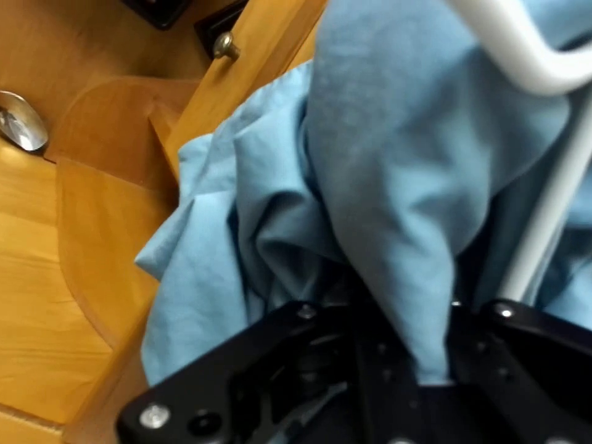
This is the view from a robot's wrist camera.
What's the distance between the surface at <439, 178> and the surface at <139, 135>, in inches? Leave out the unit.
19.0
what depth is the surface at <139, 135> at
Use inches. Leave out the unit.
20.7
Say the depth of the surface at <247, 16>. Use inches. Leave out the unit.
13.8
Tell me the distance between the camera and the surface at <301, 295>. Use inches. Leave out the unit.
5.3
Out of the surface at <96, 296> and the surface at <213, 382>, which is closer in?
surface at <213, 382>
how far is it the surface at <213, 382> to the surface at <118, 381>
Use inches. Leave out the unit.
6.6
